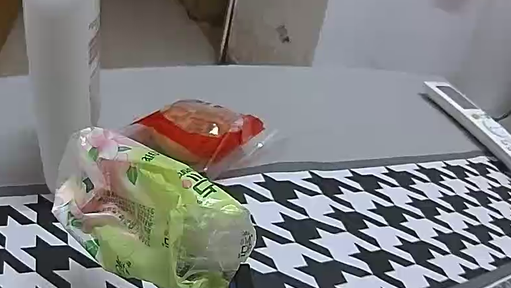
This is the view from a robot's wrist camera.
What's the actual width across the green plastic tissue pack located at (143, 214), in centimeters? roughly 4.1 cm
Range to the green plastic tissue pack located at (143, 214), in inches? About 4.7 in from the camera.
